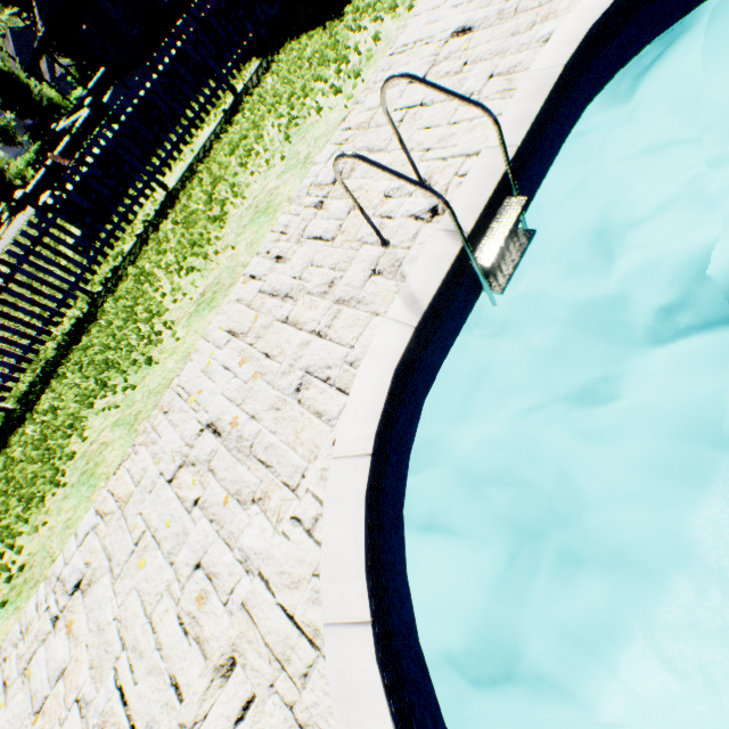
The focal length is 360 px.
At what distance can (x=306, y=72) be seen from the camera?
6113 millimetres

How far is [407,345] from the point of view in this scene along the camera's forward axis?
8.68 feet

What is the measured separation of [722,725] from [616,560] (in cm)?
117

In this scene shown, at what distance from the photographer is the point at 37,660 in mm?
3424

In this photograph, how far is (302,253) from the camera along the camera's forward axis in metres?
3.91

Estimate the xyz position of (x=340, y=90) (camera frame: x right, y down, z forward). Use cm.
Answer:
(-35, -386, 514)

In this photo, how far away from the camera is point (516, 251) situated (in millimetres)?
3076

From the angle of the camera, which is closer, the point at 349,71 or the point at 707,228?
the point at 707,228

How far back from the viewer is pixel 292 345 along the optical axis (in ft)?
11.0

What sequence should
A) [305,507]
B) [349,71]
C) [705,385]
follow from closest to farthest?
1. [305,507]
2. [705,385]
3. [349,71]

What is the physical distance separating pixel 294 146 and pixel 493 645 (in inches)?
256

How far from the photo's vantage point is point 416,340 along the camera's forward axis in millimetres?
2816

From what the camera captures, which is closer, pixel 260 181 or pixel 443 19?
pixel 443 19

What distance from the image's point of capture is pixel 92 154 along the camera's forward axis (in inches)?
263

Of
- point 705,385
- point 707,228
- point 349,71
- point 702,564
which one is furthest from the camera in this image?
point 349,71

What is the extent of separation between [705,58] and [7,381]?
36.7 ft

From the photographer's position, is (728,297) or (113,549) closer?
(113,549)

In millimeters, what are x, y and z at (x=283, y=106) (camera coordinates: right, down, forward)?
(-1385, -4388, 6199)

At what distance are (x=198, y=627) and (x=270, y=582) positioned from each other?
0.71m

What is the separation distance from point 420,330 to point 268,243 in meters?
2.54

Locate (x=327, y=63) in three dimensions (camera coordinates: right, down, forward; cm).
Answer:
(-59, -477, 577)

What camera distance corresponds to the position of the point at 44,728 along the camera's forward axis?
3002 mm

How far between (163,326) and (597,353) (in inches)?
219
